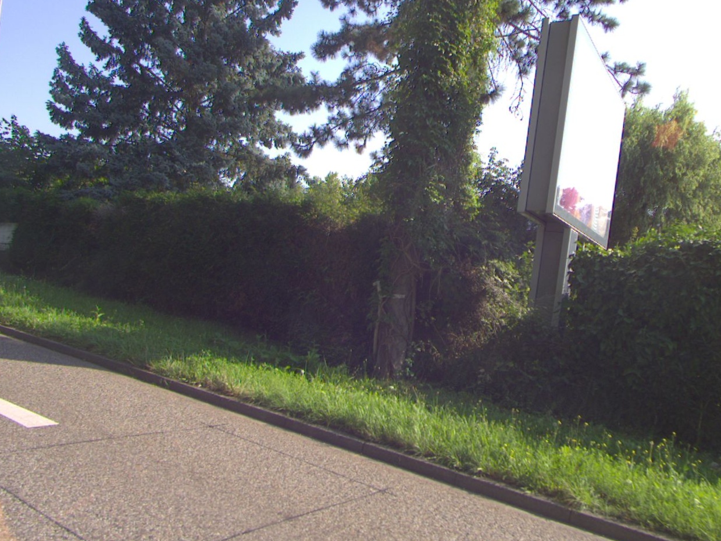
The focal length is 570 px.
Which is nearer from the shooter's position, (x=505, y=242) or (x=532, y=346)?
(x=532, y=346)

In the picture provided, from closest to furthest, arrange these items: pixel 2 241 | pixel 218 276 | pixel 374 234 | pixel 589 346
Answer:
pixel 589 346
pixel 374 234
pixel 218 276
pixel 2 241

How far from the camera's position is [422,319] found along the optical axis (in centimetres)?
1039

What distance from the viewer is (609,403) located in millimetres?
6896

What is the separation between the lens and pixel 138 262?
1409cm

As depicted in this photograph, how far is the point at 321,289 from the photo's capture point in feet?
34.6

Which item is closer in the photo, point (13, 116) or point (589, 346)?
point (589, 346)

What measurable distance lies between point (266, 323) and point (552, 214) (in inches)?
232

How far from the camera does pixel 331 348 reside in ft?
30.3

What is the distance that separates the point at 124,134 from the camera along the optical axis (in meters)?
20.3

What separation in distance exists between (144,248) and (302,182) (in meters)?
7.68

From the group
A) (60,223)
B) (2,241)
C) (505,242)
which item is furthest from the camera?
(2,241)

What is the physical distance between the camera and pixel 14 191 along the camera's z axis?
19.5 meters

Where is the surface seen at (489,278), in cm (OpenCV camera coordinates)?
(182, 10, 795)

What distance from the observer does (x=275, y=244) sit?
11.2m

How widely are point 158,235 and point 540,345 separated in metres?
9.37

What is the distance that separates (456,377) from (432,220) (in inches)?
87.8

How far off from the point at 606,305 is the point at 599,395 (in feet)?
3.63

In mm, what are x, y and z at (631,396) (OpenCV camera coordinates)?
(3333, 1493, 6745)

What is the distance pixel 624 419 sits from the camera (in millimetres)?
6768

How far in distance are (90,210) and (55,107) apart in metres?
5.86

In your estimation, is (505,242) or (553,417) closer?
(553,417)

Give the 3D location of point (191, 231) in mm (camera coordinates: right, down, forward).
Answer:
(-3566, -782, 12680)
